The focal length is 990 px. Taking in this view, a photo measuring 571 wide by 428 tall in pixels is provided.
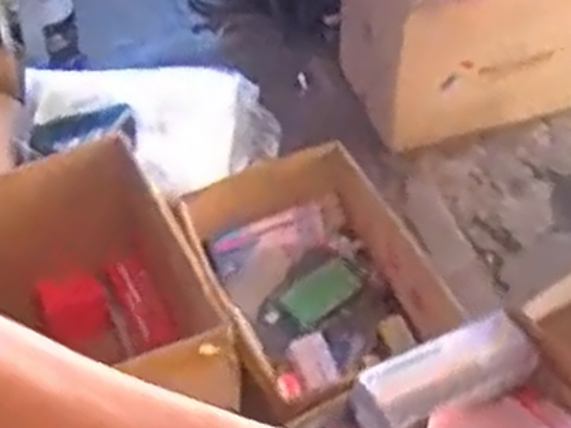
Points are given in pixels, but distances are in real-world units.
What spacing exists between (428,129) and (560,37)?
0.341 m

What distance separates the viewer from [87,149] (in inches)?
68.45

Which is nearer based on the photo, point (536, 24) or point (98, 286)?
point (98, 286)

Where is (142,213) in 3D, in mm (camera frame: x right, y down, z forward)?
(-256, -1, 1763)

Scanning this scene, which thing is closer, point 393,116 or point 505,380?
point 505,380

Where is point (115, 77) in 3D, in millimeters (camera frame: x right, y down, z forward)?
(-369, -296, 2130)

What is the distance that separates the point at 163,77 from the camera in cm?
206.6

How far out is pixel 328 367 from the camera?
65.03 inches

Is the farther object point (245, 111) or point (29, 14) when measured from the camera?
point (29, 14)

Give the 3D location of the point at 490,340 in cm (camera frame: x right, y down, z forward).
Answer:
(31.5, 19.4, 151.6)

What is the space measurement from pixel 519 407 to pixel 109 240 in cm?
76.0

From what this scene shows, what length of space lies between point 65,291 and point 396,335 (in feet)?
1.980

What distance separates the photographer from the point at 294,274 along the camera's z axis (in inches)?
74.40

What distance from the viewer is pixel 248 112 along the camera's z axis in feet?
6.700

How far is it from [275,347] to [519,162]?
0.850m

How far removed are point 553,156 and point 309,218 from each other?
0.689m

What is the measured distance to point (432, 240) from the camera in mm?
1975

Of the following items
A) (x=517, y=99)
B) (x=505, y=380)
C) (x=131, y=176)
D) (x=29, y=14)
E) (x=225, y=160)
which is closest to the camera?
(x=505, y=380)

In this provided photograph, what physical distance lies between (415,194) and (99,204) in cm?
74.6

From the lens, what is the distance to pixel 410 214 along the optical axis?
6.778 feet

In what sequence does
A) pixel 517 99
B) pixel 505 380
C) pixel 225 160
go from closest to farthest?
pixel 505 380 → pixel 225 160 → pixel 517 99

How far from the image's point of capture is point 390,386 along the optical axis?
1.417m

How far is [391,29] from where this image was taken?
6.605ft
